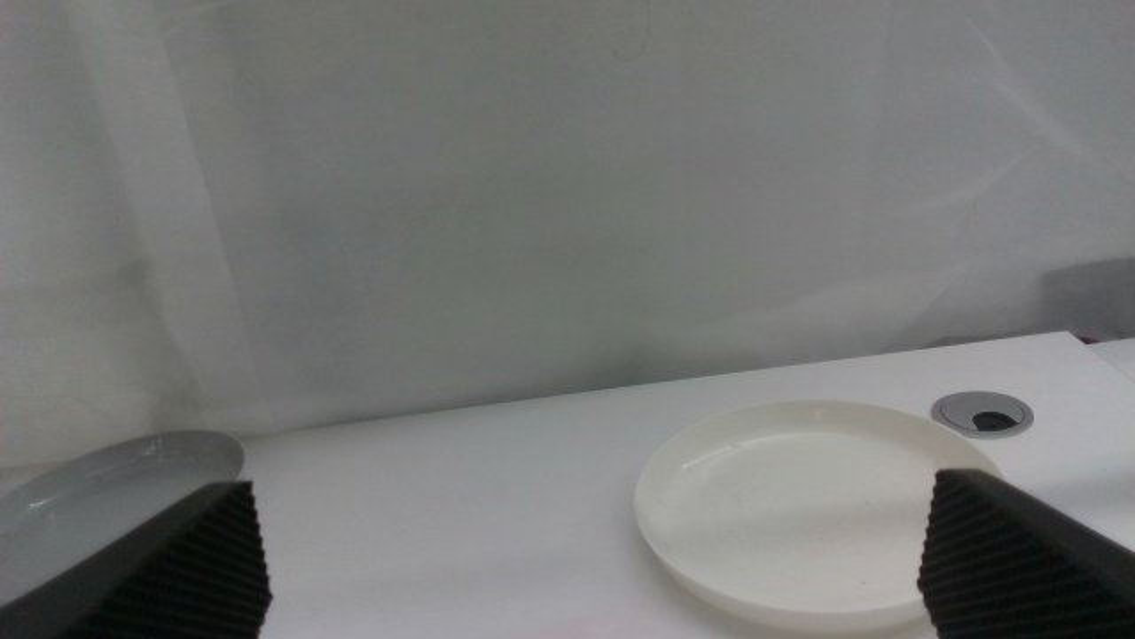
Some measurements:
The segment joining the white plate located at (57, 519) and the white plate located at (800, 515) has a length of 497 mm.
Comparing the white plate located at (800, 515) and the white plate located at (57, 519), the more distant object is the white plate located at (57, 519).
